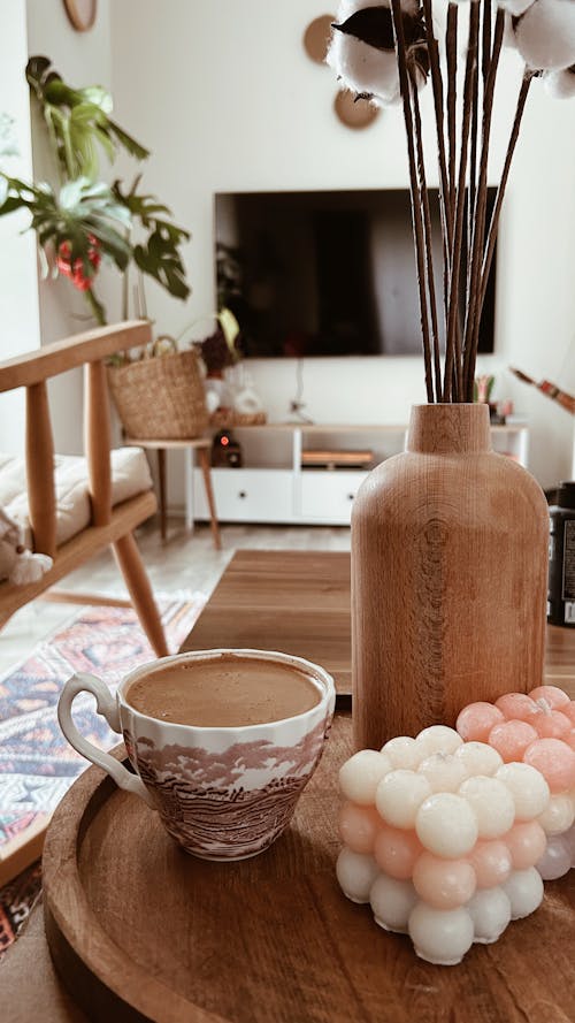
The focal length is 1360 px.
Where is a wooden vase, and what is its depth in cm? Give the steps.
Location: (445, 577)
Edges: (414, 732), (469, 404)
Size in pixels = sqrt((469 - 414)^2 + (732 - 404)^2) = 333 px
Physical size ≈ 19.9 cm
Distance from the camera = focal length * physical size / size in pixels = 1360 * 19.9 / 333 = 81.3 cm
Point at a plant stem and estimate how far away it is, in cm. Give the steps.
Location: (481, 218)
Edges: (467, 401), (488, 0)
Size in pixels = sqrt((488 - 467)^2 + (401 - 0)^2) = 402 px
Physical size ≈ 24.1 cm
Distance from the camera = focal length * physical size / size in pixels = 1360 * 24.1 / 402 = 81.5 cm
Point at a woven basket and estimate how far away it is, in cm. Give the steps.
Location: (161, 397)
Edges: (109, 386), (205, 406)
Size in pixels = sqrt((205 - 109)^2 + (406 - 386)^2) = 98 px
Physical size ≈ 29.8 cm
Distance from the camera = focal length * physical size / size in pixels = 1360 * 29.8 / 98 = 413.6 cm
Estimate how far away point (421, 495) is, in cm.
80.2
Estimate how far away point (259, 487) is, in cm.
464.4
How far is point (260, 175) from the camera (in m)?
4.803
